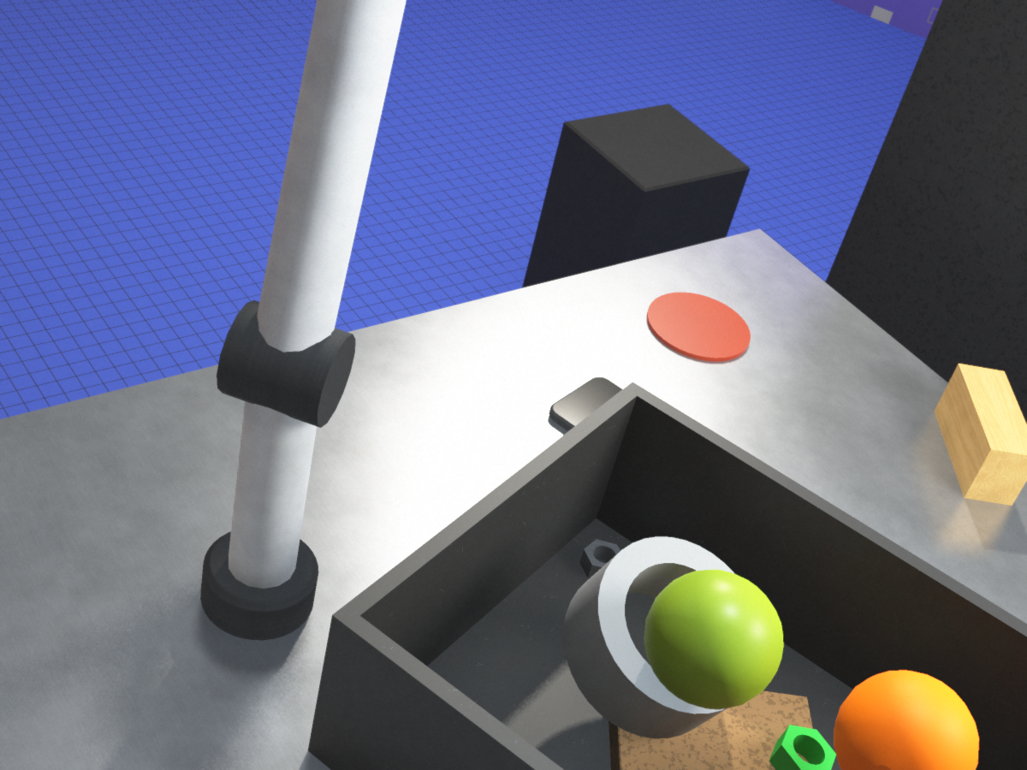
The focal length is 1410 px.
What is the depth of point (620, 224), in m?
2.329
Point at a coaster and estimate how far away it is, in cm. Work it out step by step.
Position in the image: (698, 326)
Endpoints: (648, 310), (749, 343)
Size in the image = √((749 − 648)² + (343 − 310)²) = 106 px
Physical size ≈ 9.2 cm
Distance from the camera = focal length × physical size / size in the image = 1410 × 9.2 / 106 = 122.4 cm
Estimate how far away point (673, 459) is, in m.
0.945
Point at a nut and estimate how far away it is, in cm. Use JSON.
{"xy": [804, 747], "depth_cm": 85.0}
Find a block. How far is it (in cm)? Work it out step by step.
Position in the image: (984, 434)
Endpoints: (961, 363), (1010, 505)
Size in the image = √((1010 − 961)² + (505 − 363)²) = 150 px
Physical size ≈ 12.4 cm
Distance from the camera = focal length × physical size / size in the image = 1410 × 12.4 / 150 = 116.6 cm
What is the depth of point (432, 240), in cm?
270.9
